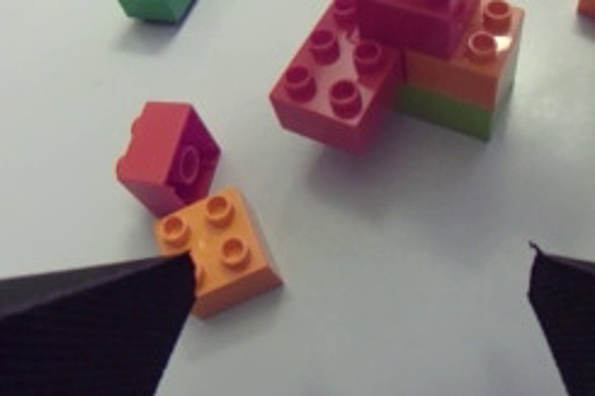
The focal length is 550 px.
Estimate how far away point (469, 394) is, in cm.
14.7
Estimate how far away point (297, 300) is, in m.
0.171
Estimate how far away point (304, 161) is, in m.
0.199
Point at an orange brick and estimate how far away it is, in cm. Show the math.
Position in the image: (207, 229)
Endpoints: (194, 205), (238, 303)
Size in pixels = sqrt((238 - 194)^2 + (303 - 205)^2) = 107 px
True size ≈ 3.4 cm
Distance = focal length * true size / size in pixels = 550 * 3.4 / 107 = 17.5 cm
